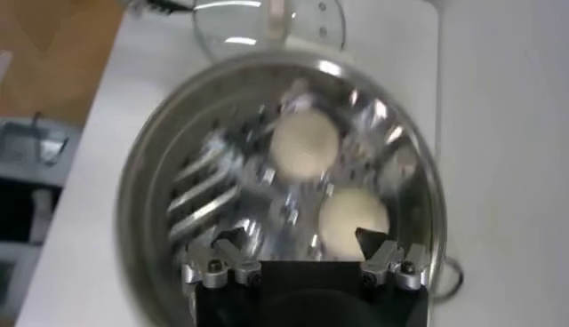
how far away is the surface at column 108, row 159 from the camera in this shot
roughly 437 mm
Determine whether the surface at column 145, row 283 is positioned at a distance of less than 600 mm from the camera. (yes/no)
yes
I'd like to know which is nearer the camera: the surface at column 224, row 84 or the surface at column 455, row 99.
the surface at column 224, row 84
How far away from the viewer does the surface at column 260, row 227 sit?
roughly 312 mm
